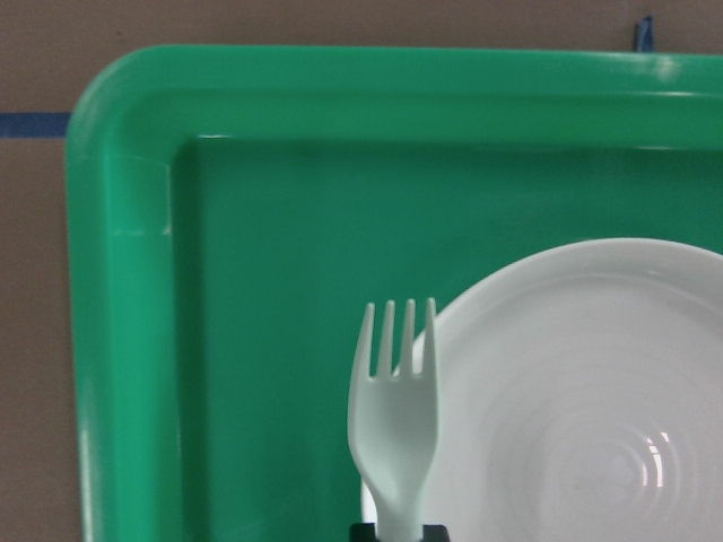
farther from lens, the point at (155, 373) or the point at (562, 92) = The point at (155, 373).
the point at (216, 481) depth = 211 mm.
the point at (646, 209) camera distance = 201 mm.
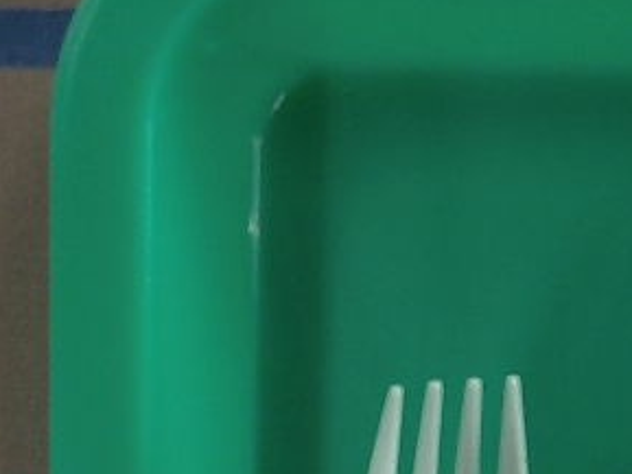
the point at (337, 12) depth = 162 mm.
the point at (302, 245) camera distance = 175 mm.
